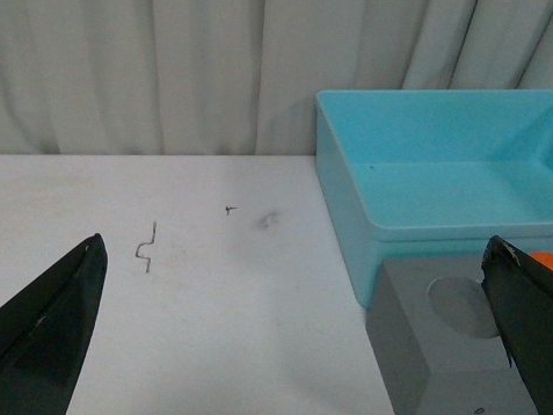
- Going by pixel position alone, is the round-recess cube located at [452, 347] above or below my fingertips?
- below
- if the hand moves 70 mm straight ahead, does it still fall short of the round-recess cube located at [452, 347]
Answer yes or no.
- yes
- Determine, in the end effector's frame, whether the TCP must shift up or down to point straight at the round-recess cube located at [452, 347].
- down
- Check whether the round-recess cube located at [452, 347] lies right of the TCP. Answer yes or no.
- yes
